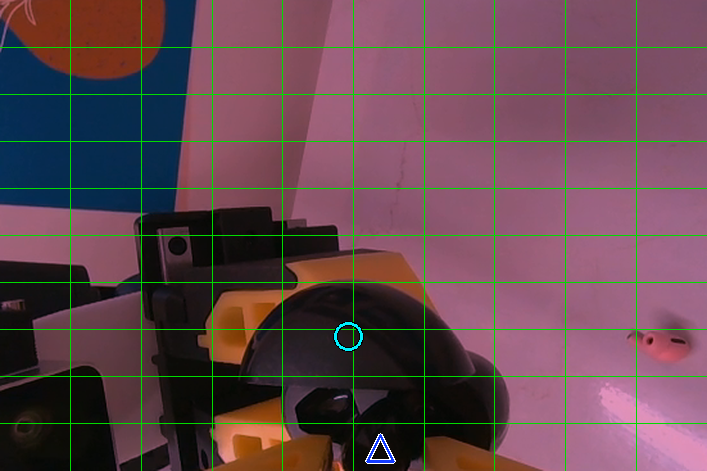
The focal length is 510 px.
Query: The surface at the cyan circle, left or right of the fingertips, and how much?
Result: 0.5 cm to the left
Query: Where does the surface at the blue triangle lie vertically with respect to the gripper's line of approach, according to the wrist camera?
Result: 0.4 cm up
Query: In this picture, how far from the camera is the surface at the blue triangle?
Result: approximately 9.1 cm
